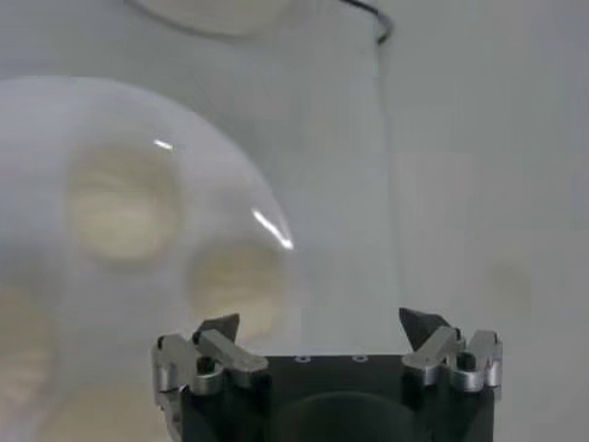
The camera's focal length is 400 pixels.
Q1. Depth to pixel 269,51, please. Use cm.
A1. Looks like 42.6 cm.

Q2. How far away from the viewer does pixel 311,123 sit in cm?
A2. 45.0 cm, roughly.

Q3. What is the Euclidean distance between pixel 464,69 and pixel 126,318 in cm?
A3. Just about 45.6 cm.

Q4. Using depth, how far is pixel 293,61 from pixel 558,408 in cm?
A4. Approximately 45.0 cm.

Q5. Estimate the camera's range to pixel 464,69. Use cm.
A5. Roughly 47.7 cm from the viewpoint.

